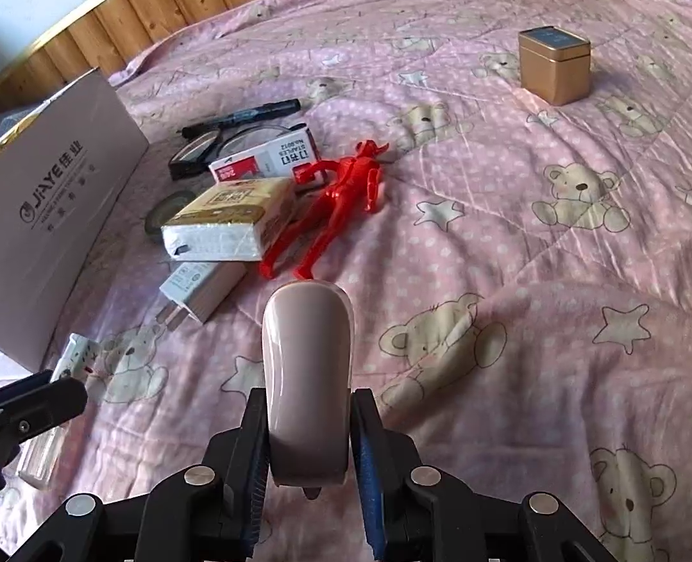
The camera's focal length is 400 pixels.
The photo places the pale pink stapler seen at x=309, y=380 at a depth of 94 mm.
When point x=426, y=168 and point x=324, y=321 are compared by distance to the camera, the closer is point x=324, y=321.
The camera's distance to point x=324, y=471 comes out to 93 mm.
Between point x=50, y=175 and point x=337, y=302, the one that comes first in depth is point x=337, y=302.
